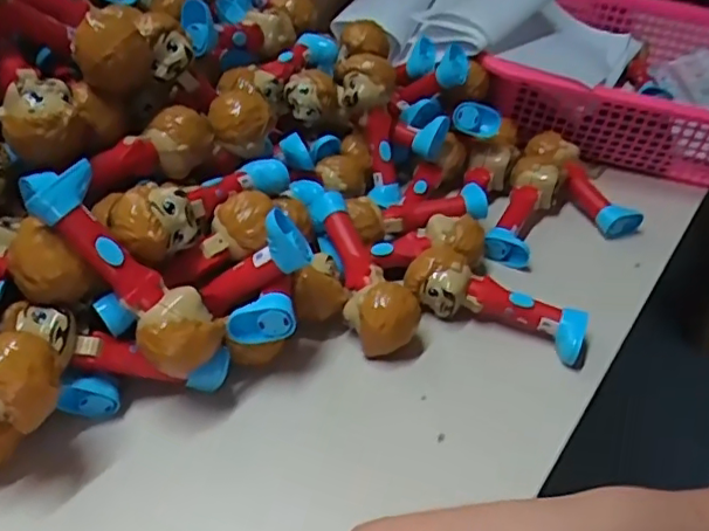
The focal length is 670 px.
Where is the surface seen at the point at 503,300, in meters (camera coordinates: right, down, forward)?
(0.102, 0.024, 0.460)

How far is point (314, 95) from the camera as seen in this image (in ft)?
1.78

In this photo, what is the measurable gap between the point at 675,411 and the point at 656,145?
1040 mm

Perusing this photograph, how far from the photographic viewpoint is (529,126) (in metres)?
0.66

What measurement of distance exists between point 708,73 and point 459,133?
0.38 meters

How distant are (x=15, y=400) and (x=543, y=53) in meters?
0.65

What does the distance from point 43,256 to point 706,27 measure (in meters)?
0.76

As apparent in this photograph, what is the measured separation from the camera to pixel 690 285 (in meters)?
1.31

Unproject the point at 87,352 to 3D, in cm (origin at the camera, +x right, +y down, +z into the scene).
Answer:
(-14.7, 4.8, 36.7)

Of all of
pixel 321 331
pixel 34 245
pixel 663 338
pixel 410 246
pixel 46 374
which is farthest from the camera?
pixel 663 338

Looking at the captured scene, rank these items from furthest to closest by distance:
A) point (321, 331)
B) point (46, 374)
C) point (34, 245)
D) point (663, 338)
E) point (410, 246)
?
point (663, 338), point (410, 246), point (321, 331), point (34, 245), point (46, 374)

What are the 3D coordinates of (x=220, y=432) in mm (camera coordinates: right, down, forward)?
(-78, 97, 389)

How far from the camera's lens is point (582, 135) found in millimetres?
648

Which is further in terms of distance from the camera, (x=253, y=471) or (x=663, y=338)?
(x=663, y=338)

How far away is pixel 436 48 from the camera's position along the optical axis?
2.081ft

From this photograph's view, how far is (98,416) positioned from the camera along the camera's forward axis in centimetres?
38.4

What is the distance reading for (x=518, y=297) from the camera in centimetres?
45.8

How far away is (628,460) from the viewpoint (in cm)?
150.8

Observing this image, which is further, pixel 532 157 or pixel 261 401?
pixel 532 157

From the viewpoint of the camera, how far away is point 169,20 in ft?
1.45

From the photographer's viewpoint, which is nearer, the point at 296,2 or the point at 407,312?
the point at 407,312

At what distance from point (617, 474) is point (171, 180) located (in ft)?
4.58

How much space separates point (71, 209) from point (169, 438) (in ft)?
0.45
